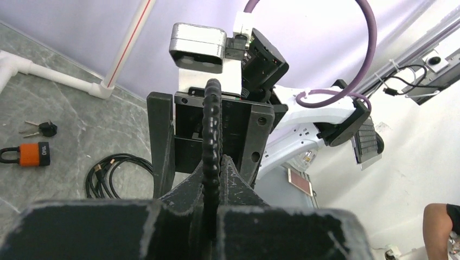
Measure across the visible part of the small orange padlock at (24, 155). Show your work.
Real size ≈ 4.2 cm
Edge pixels: (24, 143), (25, 166)
Size in the image = √((25 - 24)² + (166 - 143)²) = 23 px
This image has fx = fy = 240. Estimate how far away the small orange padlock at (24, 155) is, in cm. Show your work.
Distance from the camera = focal length × real size / size in the image = 240 × 4.2 / 23 = 43.8 cm
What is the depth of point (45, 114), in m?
0.504
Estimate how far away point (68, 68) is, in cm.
62.2
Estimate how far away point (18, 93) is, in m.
0.496
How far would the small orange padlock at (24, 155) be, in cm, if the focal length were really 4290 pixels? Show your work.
Distance from the camera = focal length × real size / size in the image = 4290 × 4.2 / 23 = 783.4 cm
